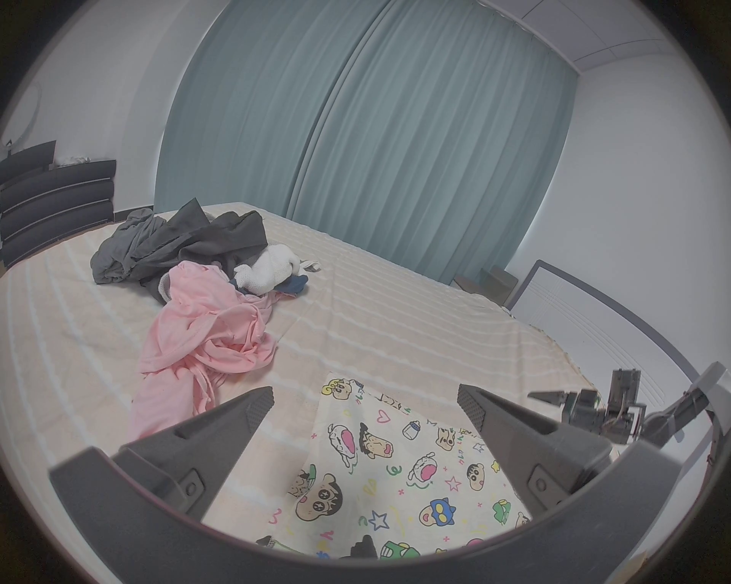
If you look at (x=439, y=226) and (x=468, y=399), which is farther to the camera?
(x=439, y=226)

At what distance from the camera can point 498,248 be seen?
140.6 cm

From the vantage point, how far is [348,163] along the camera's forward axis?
3.855 feet

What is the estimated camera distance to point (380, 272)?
901mm

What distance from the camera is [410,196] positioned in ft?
4.09

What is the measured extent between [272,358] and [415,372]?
28.9cm

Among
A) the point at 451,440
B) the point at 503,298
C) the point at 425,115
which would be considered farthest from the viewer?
the point at 503,298

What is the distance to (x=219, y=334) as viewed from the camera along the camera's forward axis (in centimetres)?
20.4

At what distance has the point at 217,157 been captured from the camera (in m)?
1.16

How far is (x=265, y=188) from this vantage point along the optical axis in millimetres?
1255

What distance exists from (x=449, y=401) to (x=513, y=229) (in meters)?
1.57

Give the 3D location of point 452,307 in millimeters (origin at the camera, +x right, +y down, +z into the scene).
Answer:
(407, 74, 866)

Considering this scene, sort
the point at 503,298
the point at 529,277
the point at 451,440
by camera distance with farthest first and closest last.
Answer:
1. the point at 503,298
2. the point at 529,277
3. the point at 451,440

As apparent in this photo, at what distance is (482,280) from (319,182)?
59.06 inches

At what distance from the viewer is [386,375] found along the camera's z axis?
0.36 metres

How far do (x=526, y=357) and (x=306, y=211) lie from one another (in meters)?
1.50

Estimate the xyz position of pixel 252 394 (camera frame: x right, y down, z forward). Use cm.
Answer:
(-5.2, 4.8, 7.8)

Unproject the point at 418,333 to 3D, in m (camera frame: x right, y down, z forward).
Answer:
(0.154, 0.120, 0.554)

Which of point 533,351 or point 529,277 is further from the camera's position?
point 529,277

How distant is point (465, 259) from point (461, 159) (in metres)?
0.76

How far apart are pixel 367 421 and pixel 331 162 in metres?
1.42

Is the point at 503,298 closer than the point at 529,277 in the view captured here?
No

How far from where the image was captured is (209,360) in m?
0.19
